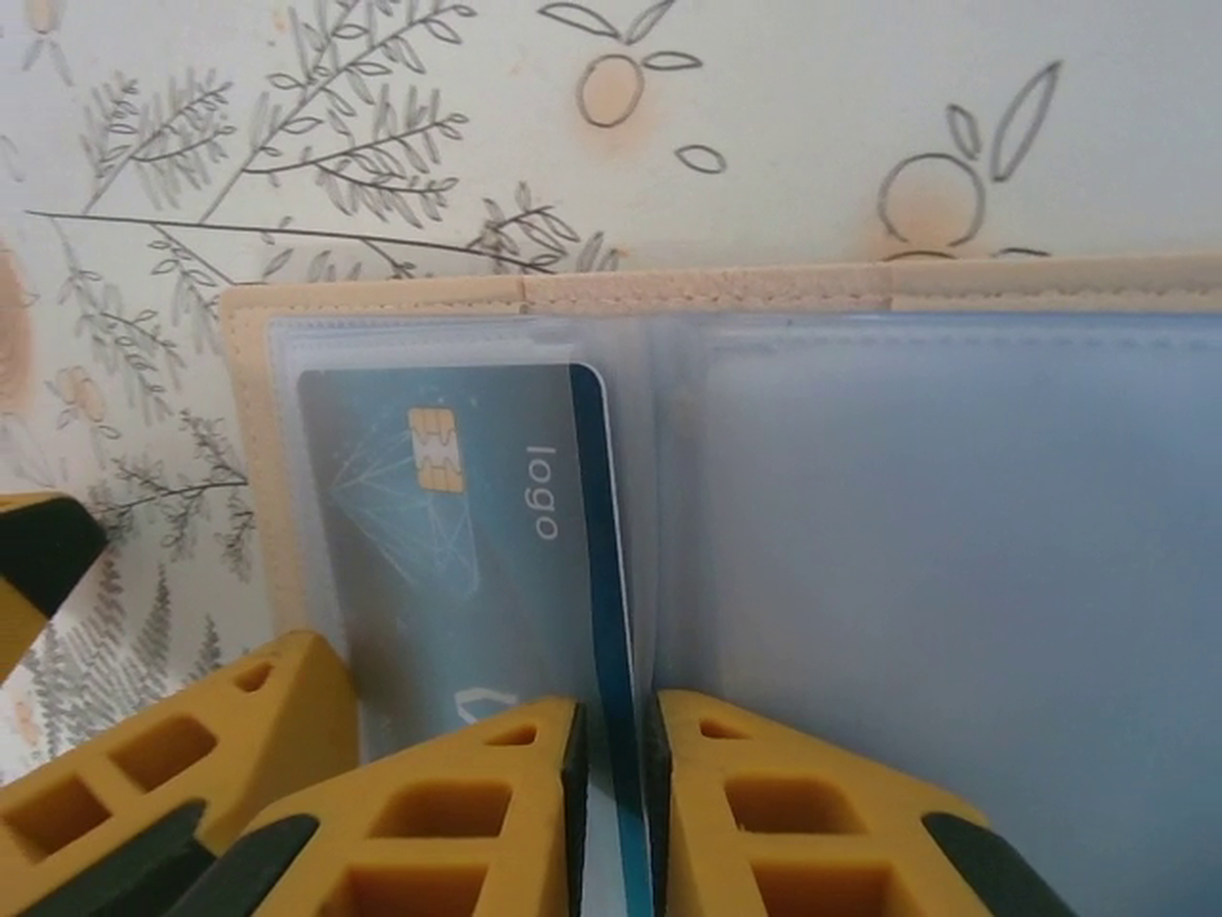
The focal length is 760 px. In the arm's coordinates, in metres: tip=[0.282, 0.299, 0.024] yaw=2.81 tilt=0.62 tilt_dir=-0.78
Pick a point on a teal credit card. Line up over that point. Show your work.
Teal credit card: pixel (464, 482)
Where the gripper would land: (635, 715)
Gap right in the picture ~ -0.024 m
Gap up in the picture ~ 0.029 m
Picture right, in the arm's axes = (cos(yaw), sin(yaw)) = (cos(2.81), sin(2.81)) = (-0.946, 0.326)
Picture up, in the arm's axes = (-sin(yaw), cos(yaw)) = (-0.326, -0.946)
Move = gap right * picture right + gap up * picture up = -0.024 * (-0.946, 0.326) + 0.029 * (-0.326, -0.946) = (0.013, -0.035) m
Goal = tip + move = (0.282, 0.299) + (0.013, -0.035) = (0.295, 0.264) m
Length of the move = sqrt(0.013**2 + (-0.035)**2) = 0.037 m
Lined up to begin with (within 0.02 m)? 0.037 >= 0.02, so no
